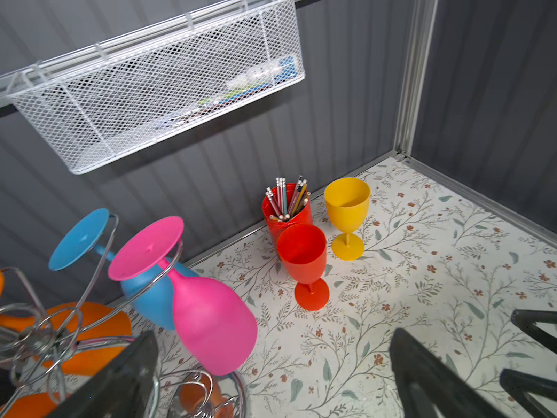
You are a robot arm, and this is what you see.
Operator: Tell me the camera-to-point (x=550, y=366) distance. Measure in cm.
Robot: 35.8
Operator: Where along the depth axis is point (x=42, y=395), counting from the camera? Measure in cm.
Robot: 23.9
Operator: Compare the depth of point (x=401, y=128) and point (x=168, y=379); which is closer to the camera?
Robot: point (x=168, y=379)
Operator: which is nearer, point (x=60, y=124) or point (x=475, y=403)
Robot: point (x=475, y=403)
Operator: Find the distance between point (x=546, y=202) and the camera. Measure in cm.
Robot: 52.3
